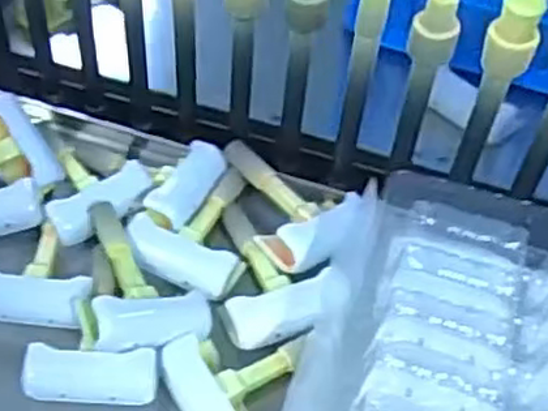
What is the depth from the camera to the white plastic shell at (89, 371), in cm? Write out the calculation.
Edge pixels: (21, 371), (158, 378)
True size parallel to the image plane ≈ 7.9 cm
Size in pixels = √((158 − 21)² + (378 − 371)²) = 137 px
Focal length ≈ 840 px
Depth = focal length × true size ÷ size in pixels = 840 × 7.9 ÷ 137 = 48.4 cm
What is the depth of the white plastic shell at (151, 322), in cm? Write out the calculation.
Edge pixels: (95, 325), (212, 319)
True size parallel to the image plane ≈ 6.9 cm
Size in pixels = √((212 − 95)² + (325 − 319)²) = 117 px
Depth = focal length × true size ÷ size in pixels = 840 × 6.9 ÷ 117 = 49.5 cm
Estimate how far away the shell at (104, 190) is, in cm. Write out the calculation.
Edge pixels: (54, 228), (151, 176)
True size parallel to the image plane ≈ 7.5 cm
Size in pixels = √((151 − 54)² + (228 − 176)²) = 110 px
Depth = focal length × true size ÷ size in pixels = 840 × 7.5 ÷ 110 = 57.3 cm
